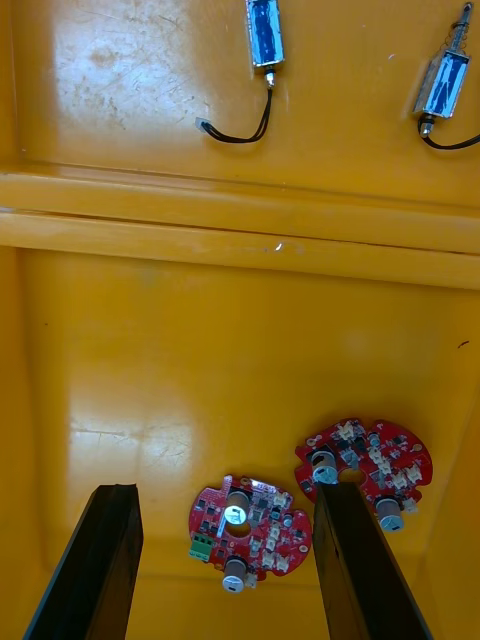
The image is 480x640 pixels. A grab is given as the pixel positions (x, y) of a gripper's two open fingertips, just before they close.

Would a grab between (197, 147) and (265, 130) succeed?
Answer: No

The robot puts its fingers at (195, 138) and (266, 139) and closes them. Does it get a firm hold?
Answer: No

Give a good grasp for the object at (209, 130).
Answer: [[231, 166], [235, 108]]

